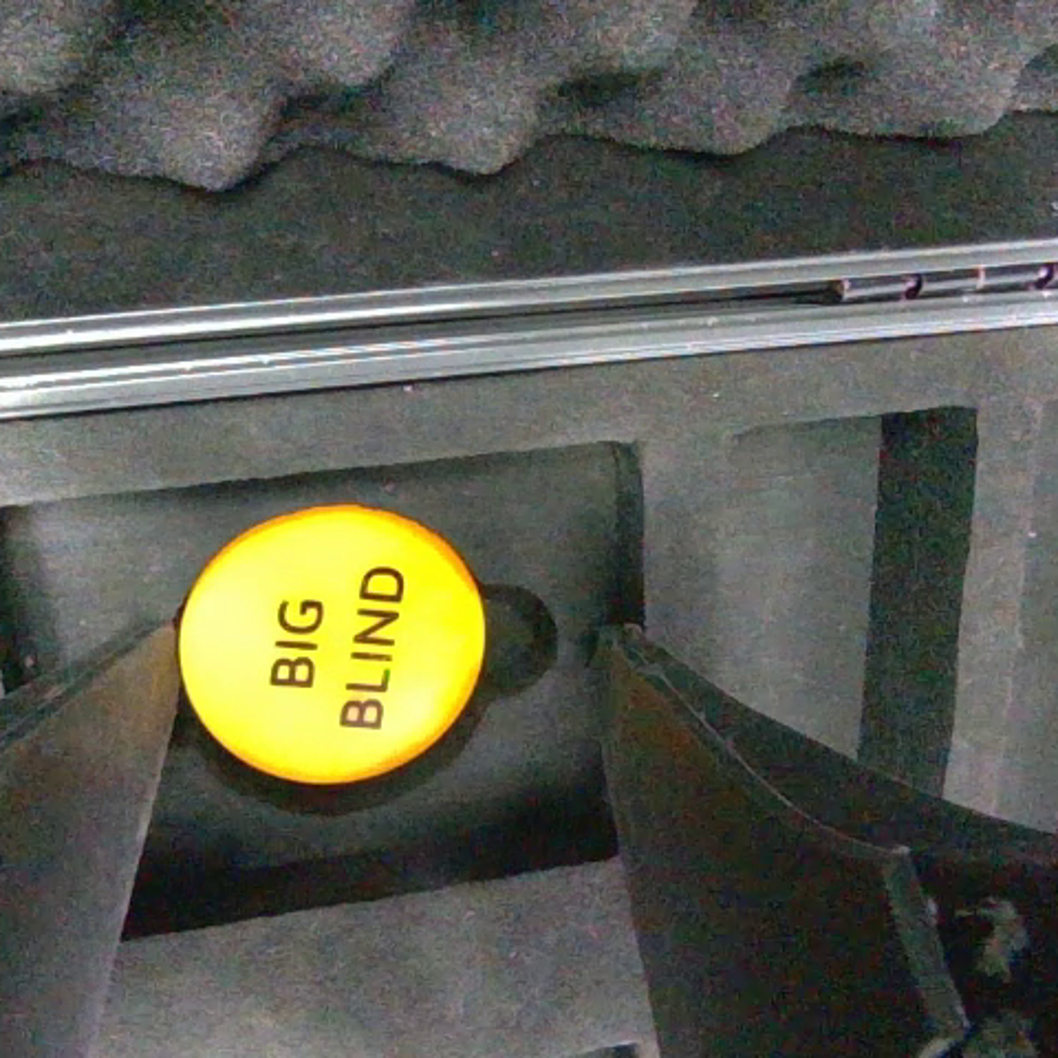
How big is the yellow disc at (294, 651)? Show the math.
Real size ~ 4.3 cm
Edges: (184, 674), (480, 615)
Apparent size = sqrt((480 - 184)**2 + (674 - 615)**2) = 302 px
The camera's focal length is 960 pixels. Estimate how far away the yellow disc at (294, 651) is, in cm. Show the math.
Distance = focal length * real size / apparent size = 960 * 4.3 / 302 = 13.7 cm
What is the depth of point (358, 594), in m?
0.136
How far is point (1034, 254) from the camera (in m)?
0.130
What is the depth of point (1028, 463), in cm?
14.4
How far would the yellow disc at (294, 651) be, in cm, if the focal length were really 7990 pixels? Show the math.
Distance = focal length * real size / apparent size = 7990 * 4.3 / 302 = 113.8 cm
